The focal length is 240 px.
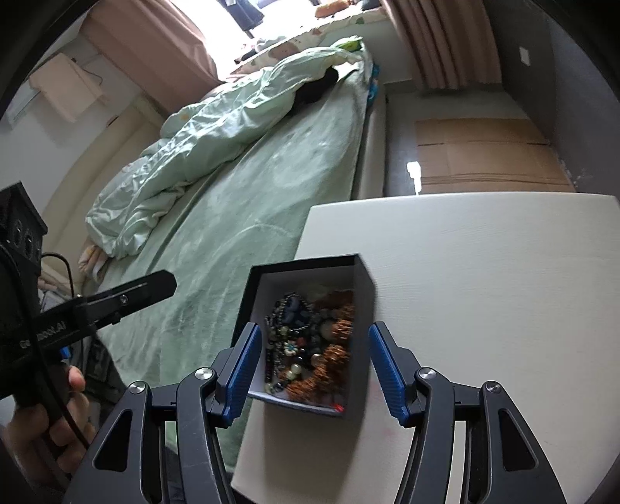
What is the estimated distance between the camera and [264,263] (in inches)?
11.83

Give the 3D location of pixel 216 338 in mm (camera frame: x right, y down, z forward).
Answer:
(-121, 89, 271)

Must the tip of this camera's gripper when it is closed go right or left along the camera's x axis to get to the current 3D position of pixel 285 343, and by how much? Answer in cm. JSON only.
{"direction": "left", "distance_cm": 2.5}

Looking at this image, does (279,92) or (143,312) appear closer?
(143,312)

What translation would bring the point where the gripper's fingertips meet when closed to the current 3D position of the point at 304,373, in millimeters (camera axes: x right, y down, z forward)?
(-8, 45, 41)

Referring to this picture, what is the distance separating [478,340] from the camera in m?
0.146

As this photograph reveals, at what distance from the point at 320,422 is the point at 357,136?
58.0 cm

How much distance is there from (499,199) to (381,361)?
0.726ft

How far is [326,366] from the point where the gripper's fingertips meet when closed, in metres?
0.038

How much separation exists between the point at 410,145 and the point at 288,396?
1.096m

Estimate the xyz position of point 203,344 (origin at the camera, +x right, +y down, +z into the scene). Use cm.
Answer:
(-14.4, 10.2, 27.9)

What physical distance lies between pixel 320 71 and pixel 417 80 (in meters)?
0.947

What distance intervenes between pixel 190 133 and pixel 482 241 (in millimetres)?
1121

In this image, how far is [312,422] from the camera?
17.3 centimetres

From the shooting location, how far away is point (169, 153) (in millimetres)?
780

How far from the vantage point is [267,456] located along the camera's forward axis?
0.169 metres

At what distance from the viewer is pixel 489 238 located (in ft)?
0.582

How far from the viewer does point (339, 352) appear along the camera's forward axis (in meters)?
0.147

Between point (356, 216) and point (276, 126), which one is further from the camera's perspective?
point (276, 126)

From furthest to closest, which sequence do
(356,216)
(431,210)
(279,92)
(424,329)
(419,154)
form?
(419,154) > (279,92) > (356,216) > (431,210) > (424,329)

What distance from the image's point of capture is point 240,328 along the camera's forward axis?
193mm

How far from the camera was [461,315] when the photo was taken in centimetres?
16.3

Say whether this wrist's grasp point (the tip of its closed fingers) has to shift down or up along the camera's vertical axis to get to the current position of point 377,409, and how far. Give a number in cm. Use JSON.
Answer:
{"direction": "down", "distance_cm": 7.5}

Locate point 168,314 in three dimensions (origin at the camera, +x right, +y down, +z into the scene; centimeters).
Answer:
(-24.3, 8.0, 34.3)

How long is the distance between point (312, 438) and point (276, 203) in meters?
0.308

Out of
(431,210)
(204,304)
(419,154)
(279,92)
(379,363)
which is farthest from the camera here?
(419,154)

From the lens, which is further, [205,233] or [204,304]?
[205,233]
